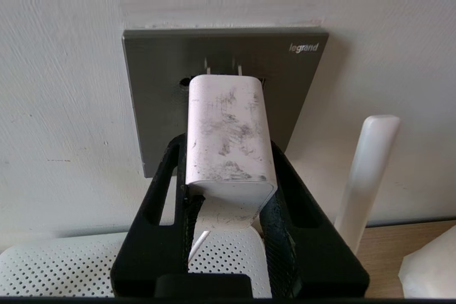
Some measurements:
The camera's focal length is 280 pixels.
<question>open gripper how much for the white adapter located at [228, 130] in cm? Roughly is fine. Reply in plain English.</question>
<answer>The white adapter located at [228, 130] measures 3 centimetres across.</answer>
<question>Find the depth of the white router located at [54, 270]. [cm] Roughly is fine. Reply in plain English.</question>
<answer>Looking through the camera, the white router located at [54, 270] is about 20 centimetres away.</answer>
<question>How far is the white adapter located at [228, 130] from where the picture was taken in cm? Roughly is fine. Reply in plain English.</question>
<answer>The white adapter located at [228, 130] sits 10 centimetres from the camera.</answer>
<question>Compute the real length of the white adapter located at [228, 130]. [cm] Roughly is fine. Reply in plain English.</question>
<answer>At its longest, the white adapter located at [228, 130] measures roughly 5 centimetres.</answer>
<question>Estimate the camera's range to the dark grey wall socket located at [164, 84]. [cm] Roughly is fine. Reply in plain English.</question>
<answer>From the viewpoint of this photo, the dark grey wall socket located at [164, 84] is 13 centimetres away.</answer>
